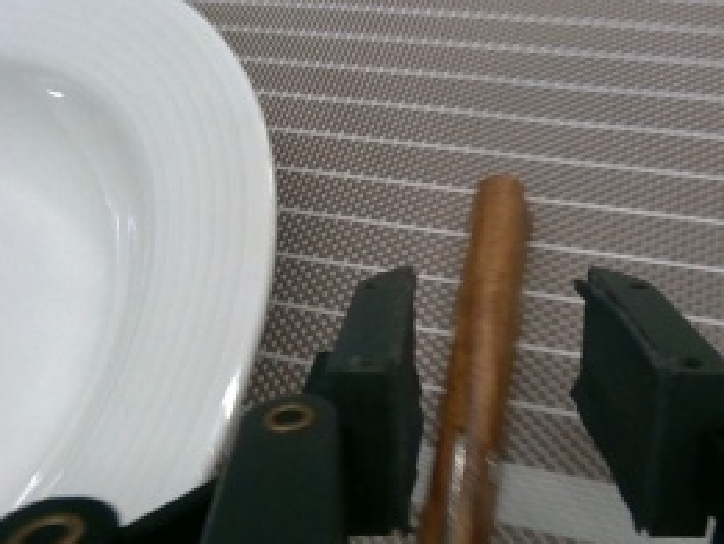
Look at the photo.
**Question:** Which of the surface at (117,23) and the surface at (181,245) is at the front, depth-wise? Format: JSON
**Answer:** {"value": "surface at (181,245)"}

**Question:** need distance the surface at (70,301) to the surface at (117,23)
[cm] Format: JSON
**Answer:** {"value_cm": 7}

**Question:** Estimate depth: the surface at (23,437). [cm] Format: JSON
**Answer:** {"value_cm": 14}

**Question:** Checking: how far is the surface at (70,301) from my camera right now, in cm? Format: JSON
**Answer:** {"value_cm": 15}

